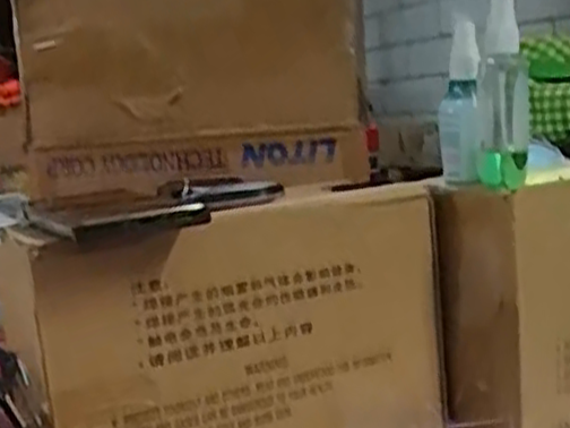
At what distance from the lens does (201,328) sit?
54.8 centimetres

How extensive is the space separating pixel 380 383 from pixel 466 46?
25.6 cm

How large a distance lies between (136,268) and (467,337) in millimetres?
245

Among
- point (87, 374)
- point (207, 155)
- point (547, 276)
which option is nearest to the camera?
point (87, 374)

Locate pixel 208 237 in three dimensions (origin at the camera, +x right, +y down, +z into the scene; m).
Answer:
(-0.048, 0.015, 0.539)

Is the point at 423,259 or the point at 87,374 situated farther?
the point at 423,259

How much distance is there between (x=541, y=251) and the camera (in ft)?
1.911

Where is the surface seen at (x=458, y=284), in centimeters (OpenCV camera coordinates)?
(12.6, 5.1, 60.9)

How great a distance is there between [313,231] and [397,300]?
3.45 inches

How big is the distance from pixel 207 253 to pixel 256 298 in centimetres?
4.7

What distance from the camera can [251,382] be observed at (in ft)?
1.856

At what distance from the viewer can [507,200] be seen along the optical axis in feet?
1.881

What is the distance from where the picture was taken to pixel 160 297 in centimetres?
53.7

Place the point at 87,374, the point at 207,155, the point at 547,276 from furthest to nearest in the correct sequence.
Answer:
1. the point at 207,155
2. the point at 547,276
3. the point at 87,374

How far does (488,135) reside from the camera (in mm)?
607

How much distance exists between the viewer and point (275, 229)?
560mm

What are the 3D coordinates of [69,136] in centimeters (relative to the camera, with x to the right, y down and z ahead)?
(-20.2, -7.2, 82.5)

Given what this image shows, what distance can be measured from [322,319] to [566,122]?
0.261 meters

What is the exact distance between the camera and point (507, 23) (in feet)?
1.932

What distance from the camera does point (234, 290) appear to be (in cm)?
54.7

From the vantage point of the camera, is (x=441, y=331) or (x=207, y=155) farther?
(x=207, y=155)

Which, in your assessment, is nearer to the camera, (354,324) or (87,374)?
(87,374)

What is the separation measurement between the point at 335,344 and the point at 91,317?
16.8 cm
